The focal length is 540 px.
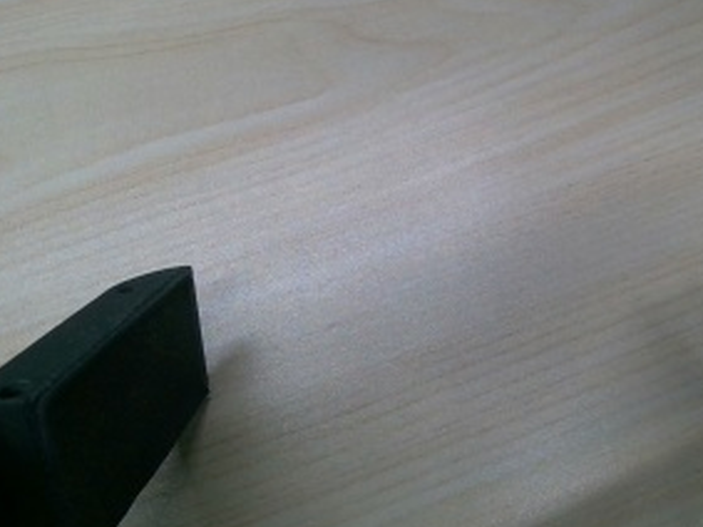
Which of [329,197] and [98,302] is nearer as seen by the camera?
[98,302]

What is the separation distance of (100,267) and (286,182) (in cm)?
4.7

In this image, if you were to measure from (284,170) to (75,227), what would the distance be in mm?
51

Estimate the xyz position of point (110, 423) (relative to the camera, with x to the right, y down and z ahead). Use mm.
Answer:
(-31, 21, 73)

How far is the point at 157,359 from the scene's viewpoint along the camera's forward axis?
3.29 inches

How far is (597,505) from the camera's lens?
10.0 centimetres

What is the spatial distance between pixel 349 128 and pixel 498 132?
3.9cm

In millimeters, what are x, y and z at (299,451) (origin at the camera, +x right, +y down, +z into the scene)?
(-10, 37, 109)

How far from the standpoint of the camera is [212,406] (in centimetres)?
10.6

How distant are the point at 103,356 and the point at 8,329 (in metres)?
0.069

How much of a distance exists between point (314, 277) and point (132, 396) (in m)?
0.054

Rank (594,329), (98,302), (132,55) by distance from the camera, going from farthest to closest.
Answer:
(132,55) > (594,329) > (98,302)

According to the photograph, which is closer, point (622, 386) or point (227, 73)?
point (622, 386)

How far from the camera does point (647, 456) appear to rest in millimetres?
103

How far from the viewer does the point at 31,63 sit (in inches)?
6.31

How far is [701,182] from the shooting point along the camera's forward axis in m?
0.128

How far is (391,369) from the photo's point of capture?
0.114 meters

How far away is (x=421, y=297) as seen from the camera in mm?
121

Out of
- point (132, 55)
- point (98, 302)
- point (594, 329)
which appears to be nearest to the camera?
point (98, 302)

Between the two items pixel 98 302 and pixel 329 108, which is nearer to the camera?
pixel 98 302

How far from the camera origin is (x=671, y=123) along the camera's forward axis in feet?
0.446

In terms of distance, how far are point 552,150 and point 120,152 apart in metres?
0.111

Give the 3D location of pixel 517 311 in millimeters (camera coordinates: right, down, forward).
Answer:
(37, 11, 117)
